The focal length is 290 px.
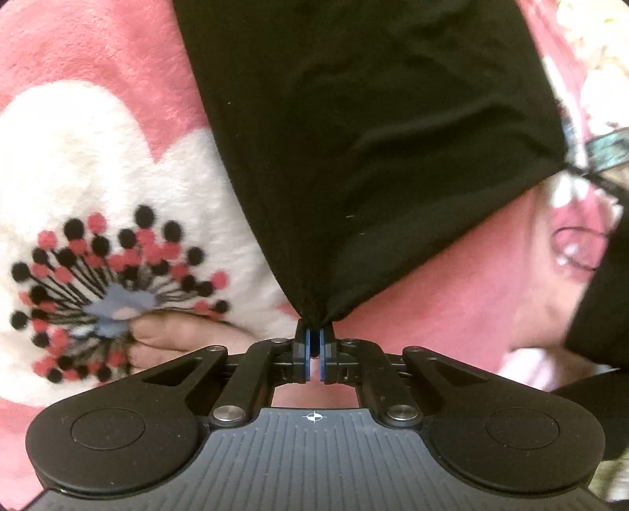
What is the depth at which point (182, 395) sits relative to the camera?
0.064 meters

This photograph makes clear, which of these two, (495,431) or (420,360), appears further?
(420,360)

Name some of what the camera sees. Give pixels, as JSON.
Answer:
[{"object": "black cotton T-shirt", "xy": [354, 137]}]

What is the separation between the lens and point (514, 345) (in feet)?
1.010

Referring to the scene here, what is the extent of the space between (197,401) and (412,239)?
15.6 cm

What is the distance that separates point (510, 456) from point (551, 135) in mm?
396

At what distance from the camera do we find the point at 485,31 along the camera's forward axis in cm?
19.1

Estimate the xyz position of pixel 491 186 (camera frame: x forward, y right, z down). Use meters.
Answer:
(0.219, 0.150, -0.063)

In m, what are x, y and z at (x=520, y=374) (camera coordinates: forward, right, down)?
(0.276, 0.245, 0.140)

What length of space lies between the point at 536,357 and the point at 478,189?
25.0cm

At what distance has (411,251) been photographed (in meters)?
0.183

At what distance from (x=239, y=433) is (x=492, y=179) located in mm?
260

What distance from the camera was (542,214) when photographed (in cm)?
28.7

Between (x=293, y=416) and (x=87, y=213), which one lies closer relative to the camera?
(x=293, y=416)

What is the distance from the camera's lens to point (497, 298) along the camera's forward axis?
26.0 centimetres

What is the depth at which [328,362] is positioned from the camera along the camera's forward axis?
104mm

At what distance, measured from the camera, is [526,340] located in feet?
1.005

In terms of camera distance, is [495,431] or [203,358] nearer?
[495,431]
